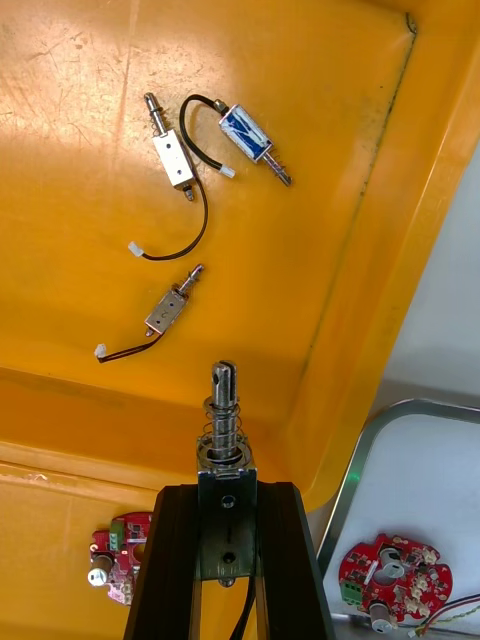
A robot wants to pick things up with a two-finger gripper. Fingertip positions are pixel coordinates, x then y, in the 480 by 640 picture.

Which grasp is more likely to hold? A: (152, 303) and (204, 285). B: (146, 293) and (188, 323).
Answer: B

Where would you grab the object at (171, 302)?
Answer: [[155, 277], [200, 310]]

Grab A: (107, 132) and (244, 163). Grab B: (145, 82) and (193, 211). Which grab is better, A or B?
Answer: B

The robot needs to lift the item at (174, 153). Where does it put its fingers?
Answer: [[143, 78], [200, 211]]

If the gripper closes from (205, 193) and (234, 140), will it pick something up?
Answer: Yes

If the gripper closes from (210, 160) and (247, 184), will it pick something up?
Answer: No

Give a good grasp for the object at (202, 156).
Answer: [[198, 200], [237, 129]]

